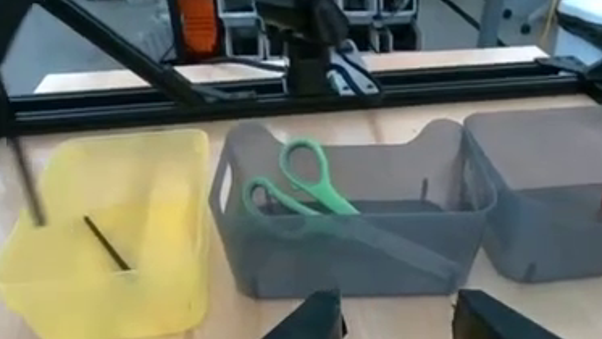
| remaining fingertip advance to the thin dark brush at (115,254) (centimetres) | 29.2 |
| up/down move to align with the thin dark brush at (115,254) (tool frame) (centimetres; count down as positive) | 11.9 |
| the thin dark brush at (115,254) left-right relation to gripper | left |
